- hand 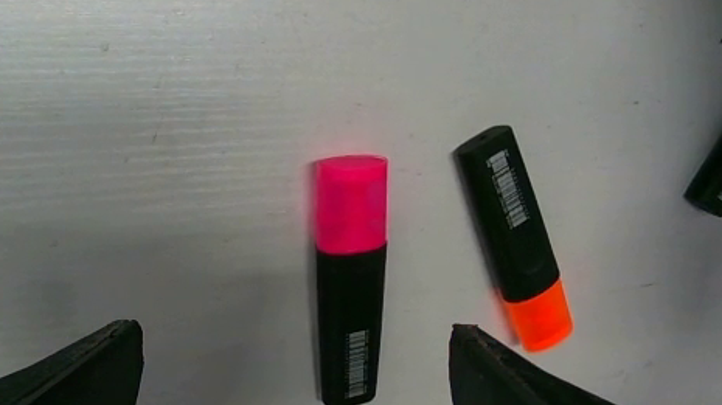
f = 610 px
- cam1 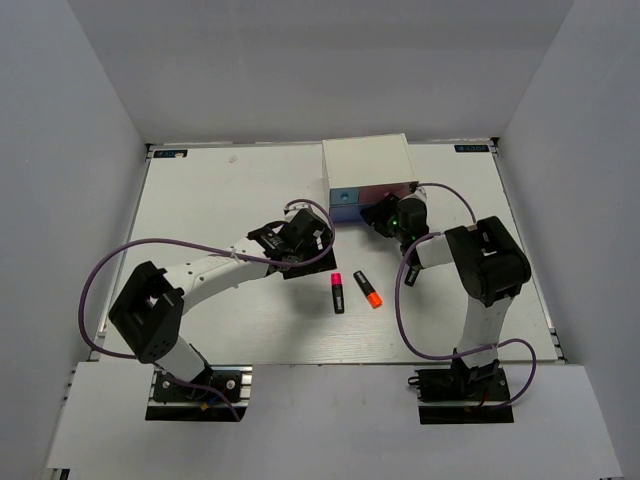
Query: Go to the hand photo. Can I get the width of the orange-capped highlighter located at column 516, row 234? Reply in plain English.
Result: Best guess: 2.7 cm.
